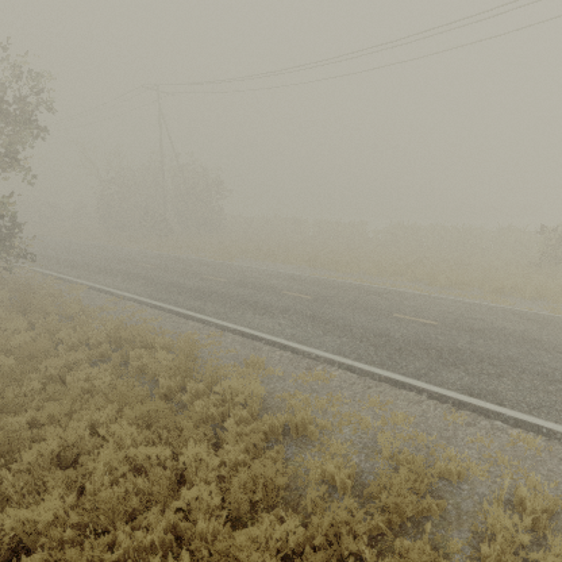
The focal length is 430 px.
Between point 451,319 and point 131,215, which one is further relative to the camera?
point 131,215

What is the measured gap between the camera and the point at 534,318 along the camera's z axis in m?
12.2

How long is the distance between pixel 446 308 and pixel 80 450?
10.9 meters

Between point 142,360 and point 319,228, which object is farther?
point 319,228

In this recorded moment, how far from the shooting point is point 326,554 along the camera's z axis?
182 inches

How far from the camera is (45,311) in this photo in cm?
1544

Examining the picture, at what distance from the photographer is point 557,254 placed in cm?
1981

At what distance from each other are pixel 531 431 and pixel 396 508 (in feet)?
10.5

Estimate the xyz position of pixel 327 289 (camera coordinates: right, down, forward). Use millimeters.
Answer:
(1873, 390, 16803)

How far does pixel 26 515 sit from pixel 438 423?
609cm

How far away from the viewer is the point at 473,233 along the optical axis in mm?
29686

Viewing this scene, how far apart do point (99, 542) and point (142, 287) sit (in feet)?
46.9

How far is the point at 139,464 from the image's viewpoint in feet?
21.7

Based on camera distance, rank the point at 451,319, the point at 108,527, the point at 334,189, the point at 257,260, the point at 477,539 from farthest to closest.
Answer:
the point at 334,189, the point at 257,260, the point at 451,319, the point at 108,527, the point at 477,539

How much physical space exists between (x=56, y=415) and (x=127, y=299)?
9671 mm

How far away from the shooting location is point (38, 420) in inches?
330

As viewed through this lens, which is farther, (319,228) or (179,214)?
(179,214)

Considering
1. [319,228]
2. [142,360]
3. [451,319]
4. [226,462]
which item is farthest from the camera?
[319,228]

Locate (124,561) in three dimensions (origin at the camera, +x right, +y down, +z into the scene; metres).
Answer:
(-1.79, 3.25, 4.91)

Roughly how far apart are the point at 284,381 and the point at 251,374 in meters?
0.75
